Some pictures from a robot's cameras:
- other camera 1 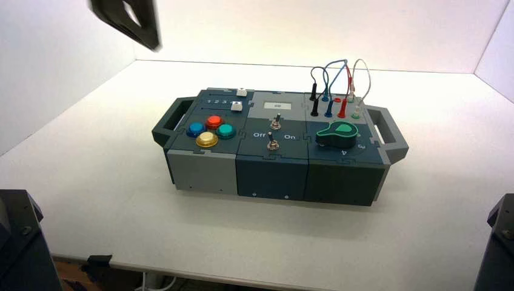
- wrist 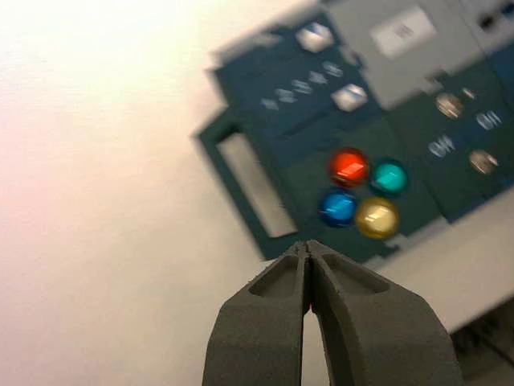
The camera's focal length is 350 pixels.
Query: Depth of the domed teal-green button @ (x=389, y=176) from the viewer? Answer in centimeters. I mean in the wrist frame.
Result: 27.4cm
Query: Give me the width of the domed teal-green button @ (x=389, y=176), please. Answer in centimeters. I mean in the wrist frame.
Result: 2.6cm
